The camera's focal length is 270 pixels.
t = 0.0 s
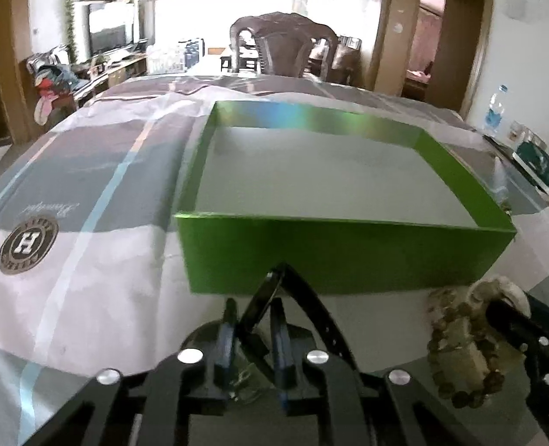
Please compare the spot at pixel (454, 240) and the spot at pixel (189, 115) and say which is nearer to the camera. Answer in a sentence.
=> The spot at pixel (454, 240) is closest.
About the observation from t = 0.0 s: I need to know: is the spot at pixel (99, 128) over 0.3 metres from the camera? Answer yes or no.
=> yes
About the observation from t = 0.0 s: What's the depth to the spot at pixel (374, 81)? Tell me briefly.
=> Looks like 2.037 metres.
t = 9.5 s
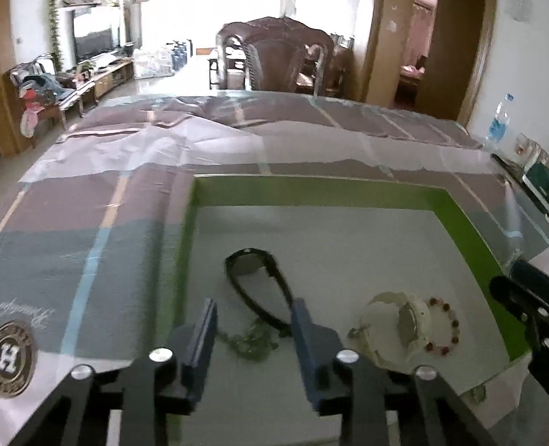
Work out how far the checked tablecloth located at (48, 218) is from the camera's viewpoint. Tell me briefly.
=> Around 0.263 metres.
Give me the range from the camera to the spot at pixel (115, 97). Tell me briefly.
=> About 2.971 metres.
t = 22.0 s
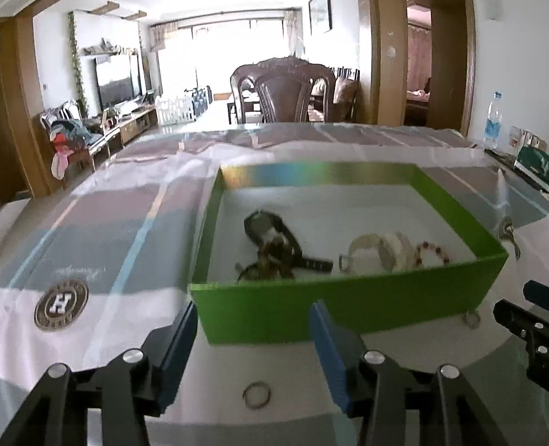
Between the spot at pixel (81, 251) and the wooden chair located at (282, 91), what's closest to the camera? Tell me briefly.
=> Closer: the spot at pixel (81, 251)
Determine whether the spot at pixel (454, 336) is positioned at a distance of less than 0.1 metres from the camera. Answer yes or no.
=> no
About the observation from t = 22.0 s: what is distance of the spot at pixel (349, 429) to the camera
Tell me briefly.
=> 0.140 metres or so.
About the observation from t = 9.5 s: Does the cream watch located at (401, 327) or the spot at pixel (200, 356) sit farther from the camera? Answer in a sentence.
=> That would be the cream watch located at (401, 327).
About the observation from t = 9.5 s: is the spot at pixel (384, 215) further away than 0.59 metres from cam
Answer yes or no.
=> no
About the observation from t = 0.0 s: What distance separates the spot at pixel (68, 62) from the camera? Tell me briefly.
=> Approximately 2.273 metres.
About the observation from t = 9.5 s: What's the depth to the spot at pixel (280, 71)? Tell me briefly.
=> Looks like 0.916 metres.
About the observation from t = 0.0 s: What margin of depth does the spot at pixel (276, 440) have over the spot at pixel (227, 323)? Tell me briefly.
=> About 0.021 metres.
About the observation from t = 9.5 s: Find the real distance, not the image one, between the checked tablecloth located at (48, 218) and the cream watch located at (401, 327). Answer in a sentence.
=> They're about 0.426 metres apart.
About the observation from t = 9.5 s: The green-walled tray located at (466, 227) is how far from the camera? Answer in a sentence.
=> The green-walled tray located at (466, 227) sits about 0.232 metres away.
